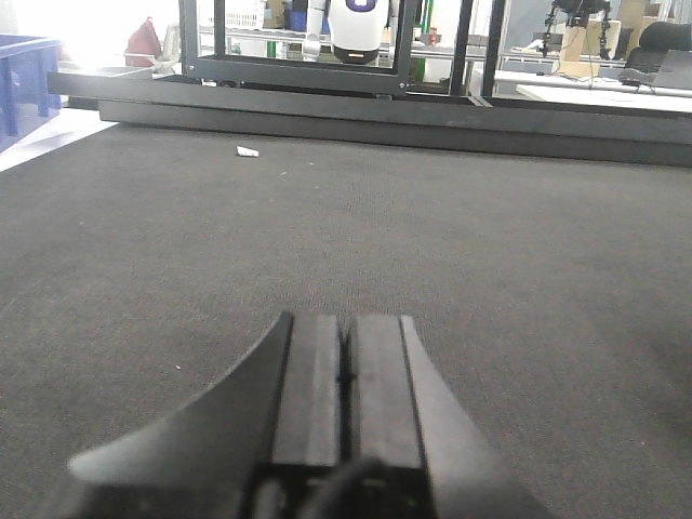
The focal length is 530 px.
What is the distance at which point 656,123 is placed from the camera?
937mm

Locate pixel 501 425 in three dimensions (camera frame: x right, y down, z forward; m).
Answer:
(0.098, 0.110, 0.313)

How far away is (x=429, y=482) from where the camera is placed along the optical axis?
69mm

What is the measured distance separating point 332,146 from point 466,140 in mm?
241

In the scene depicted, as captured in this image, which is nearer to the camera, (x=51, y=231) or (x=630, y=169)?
(x=51, y=231)

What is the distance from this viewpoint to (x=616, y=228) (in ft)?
2.09

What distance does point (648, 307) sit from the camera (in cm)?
46.2

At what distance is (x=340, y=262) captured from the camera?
1.646ft

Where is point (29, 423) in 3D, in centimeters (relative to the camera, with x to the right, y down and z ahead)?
(-16.1, 10.0, 28.7)

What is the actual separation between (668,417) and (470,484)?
0.33m

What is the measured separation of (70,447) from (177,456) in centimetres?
25.0

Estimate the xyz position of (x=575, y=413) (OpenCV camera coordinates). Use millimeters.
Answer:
(147, 108, 328)

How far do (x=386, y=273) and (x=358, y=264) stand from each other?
1.14 inches

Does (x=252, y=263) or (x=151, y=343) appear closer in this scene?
(x=151, y=343)

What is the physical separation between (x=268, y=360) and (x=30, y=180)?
67.7cm

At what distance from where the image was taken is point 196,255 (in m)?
0.49

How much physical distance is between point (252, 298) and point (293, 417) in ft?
1.15

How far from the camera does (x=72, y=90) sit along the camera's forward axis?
3.174 feet

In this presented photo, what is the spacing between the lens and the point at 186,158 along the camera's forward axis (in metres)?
0.79

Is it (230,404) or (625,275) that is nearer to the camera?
(230,404)

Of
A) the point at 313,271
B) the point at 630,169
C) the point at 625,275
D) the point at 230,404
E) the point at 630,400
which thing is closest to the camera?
the point at 230,404

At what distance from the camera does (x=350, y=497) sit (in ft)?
0.24

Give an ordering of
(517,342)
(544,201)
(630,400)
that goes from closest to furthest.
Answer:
(630,400), (517,342), (544,201)
